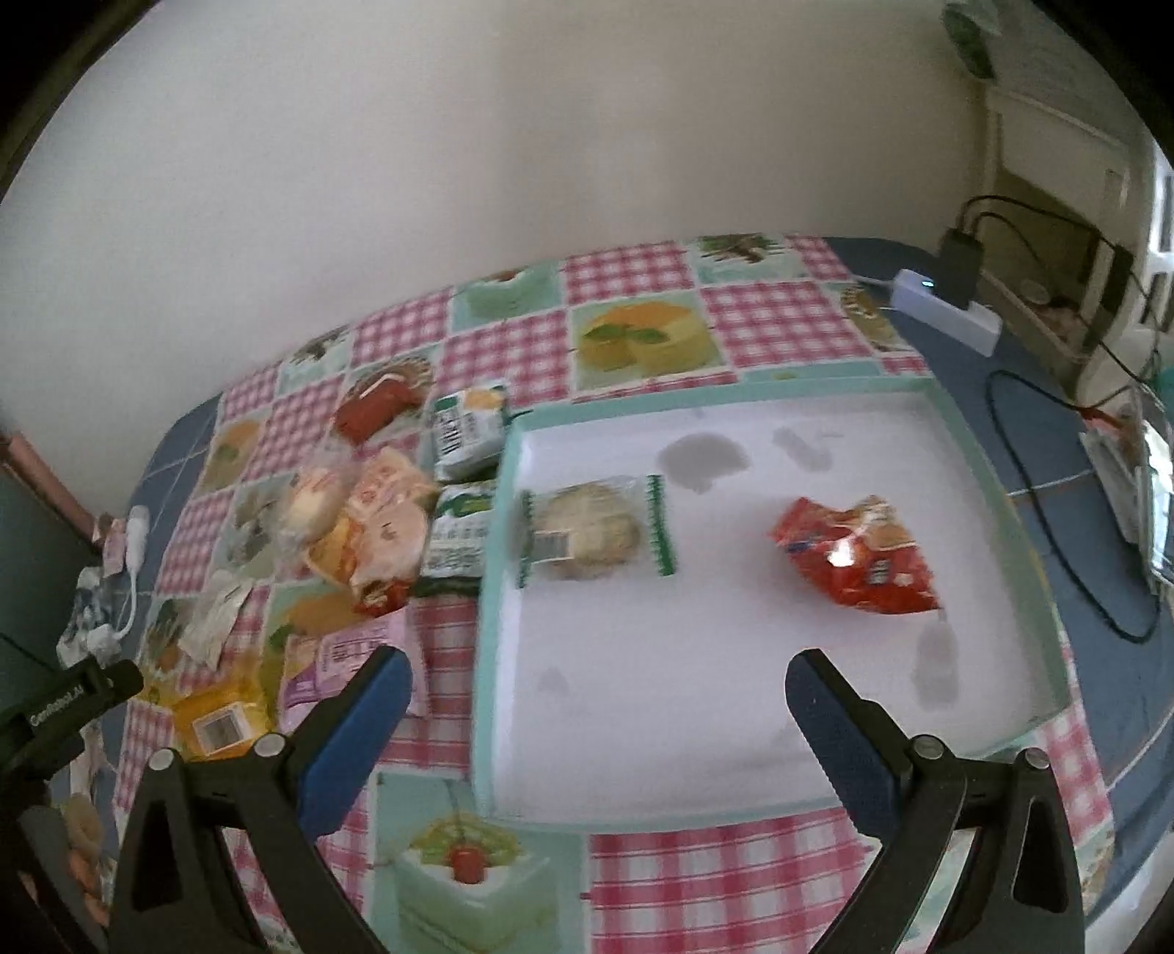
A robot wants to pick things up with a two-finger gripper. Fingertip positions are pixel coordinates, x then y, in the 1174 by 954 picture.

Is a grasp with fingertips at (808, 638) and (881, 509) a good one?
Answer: Yes

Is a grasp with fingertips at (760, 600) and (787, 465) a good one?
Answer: No

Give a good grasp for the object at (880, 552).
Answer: [[783, 604], [845, 506]]

